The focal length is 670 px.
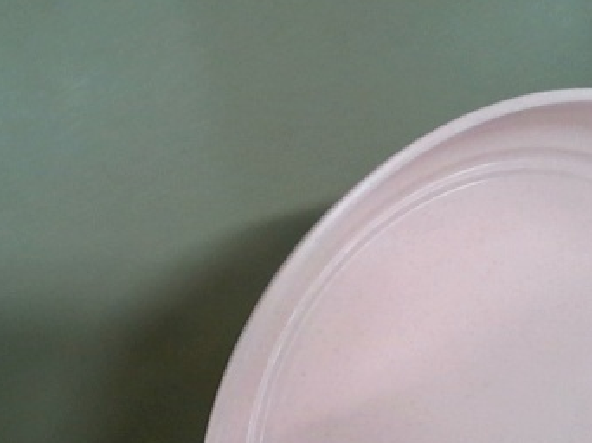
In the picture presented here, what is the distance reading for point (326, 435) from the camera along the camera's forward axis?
0.164 meters

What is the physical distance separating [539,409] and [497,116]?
8.7 cm

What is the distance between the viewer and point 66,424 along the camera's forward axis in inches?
8.82

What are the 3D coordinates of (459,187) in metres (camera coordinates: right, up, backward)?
(0.039, 0.008, -0.165)

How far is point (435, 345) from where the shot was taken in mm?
172

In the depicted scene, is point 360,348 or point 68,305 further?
point 68,305

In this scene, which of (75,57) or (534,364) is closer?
(534,364)

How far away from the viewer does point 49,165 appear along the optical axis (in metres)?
0.224

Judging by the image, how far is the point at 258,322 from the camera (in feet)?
0.465

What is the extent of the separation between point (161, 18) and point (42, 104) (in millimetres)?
54

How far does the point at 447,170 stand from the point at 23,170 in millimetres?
140

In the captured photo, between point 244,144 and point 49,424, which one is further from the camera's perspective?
point 244,144

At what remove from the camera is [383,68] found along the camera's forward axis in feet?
0.944

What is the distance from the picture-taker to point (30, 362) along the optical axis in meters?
0.219

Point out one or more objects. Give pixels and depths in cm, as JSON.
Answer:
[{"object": "pink plate", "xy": [516, 397], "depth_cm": 18.4}]

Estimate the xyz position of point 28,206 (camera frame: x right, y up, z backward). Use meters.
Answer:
(-0.090, 0.005, -0.221)

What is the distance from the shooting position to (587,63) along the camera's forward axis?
13.47 inches
